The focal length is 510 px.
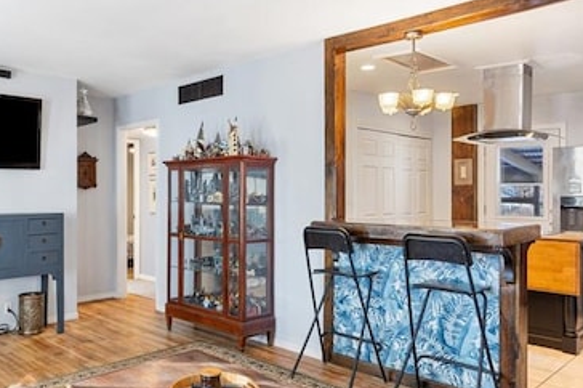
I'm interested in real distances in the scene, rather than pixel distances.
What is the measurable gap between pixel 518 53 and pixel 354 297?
8.11ft

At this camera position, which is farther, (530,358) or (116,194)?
(116,194)

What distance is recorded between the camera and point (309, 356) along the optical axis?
13.3ft

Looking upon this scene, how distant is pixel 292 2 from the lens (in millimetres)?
3181

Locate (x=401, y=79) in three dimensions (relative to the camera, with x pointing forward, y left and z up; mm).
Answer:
(5520, -1096, 1178)

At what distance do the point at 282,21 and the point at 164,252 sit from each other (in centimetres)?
280

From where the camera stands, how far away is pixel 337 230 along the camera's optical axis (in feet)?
11.6

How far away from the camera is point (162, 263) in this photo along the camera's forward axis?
5.32m

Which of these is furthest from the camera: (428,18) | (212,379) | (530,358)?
(530,358)

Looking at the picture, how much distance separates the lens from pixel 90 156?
5.64 m

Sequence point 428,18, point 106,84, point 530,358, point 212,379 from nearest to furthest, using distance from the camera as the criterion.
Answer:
point 212,379 → point 428,18 → point 530,358 → point 106,84

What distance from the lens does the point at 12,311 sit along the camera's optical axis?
439 cm

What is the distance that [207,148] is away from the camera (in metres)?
4.60

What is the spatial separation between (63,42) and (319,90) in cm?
202

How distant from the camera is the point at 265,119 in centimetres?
444

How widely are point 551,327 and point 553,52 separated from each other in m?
2.25

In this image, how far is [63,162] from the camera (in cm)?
481

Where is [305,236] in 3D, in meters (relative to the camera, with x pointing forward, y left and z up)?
(3.70, -0.08, -0.31)

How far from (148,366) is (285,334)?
2072mm

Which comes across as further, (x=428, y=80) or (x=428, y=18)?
(x=428, y=80)

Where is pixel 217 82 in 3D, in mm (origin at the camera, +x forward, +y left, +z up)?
(4758, 713, 1043)

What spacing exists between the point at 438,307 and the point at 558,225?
3.14m

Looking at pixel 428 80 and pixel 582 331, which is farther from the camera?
pixel 428 80
